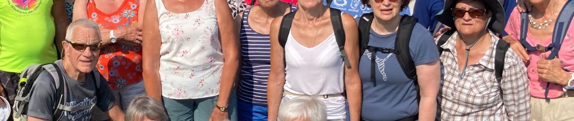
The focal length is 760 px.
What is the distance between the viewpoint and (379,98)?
4.53 m

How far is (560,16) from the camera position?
456 cm

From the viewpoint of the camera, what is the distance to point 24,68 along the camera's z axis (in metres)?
5.24

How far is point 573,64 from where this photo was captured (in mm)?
4625

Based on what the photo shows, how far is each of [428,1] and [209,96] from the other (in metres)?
1.63

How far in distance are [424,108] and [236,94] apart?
1.36 m

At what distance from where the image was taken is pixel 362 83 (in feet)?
15.0

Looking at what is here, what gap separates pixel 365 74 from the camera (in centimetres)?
449

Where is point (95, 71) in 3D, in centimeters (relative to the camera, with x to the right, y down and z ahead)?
(-124, 7, 487)

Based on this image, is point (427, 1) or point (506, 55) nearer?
point (506, 55)

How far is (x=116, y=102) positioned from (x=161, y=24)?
0.67 meters

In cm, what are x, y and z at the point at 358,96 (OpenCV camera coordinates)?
(42, 21, 456)

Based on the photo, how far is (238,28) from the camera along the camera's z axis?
4971 mm

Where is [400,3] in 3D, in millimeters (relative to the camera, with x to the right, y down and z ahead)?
(641, -321, 4400)

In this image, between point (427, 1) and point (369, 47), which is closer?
point (369, 47)

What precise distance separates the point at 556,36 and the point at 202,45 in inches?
83.3

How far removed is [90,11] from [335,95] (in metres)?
1.80

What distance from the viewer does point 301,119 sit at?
4.31 m

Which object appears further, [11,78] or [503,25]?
[11,78]

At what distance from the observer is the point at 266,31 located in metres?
4.88

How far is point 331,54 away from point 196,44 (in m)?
0.92
